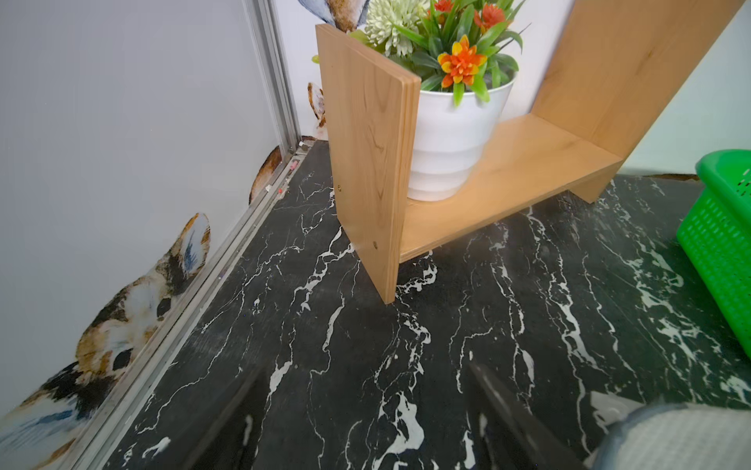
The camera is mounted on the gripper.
Input: The wooden stand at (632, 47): lateral and vertical shift needed to align the TCP?
(A) left by 31.0 cm, down by 12.7 cm
(B) right by 31.0 cm, down by 12.7 cm
(C) left by 31.0 cm, up by 12.7 cm
(D) right by 31.0 cm, up by 12.7 cm
Output: (D) right by 31.0 cm, up by 12.7 cm
Input: How far does the arm still need to advance before the fingertips are even with the wooden stand?
(A) 15.3 cm
(B) 7.8 cm
(C) 29.9 cm
(D) 58.7 cm
Output: (C) 29.9 cm
